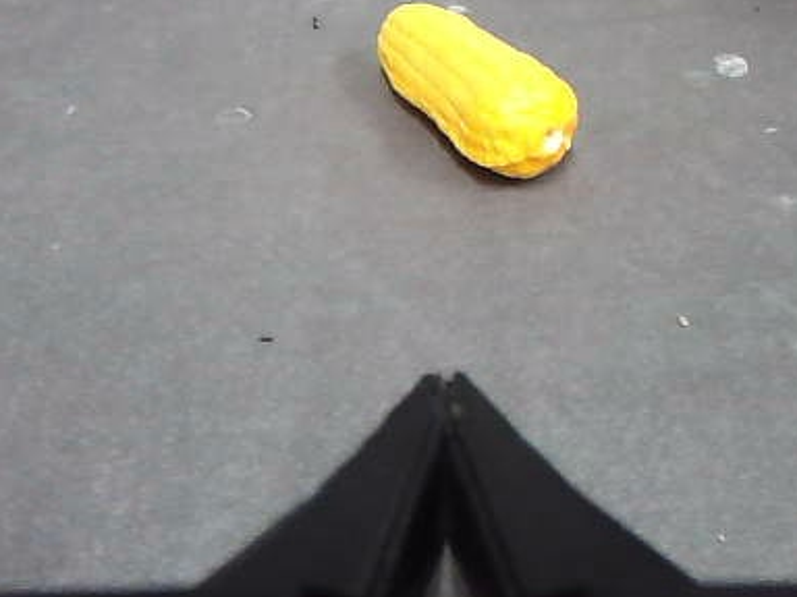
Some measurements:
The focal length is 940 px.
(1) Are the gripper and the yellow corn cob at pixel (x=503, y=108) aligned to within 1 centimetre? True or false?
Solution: false
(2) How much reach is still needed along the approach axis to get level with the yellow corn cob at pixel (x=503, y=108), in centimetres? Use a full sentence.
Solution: In the pointing direction, the distance still to close between the jaws and the yellow corn cob at pixel (x=503, y=108) is 23.6 centimetres.
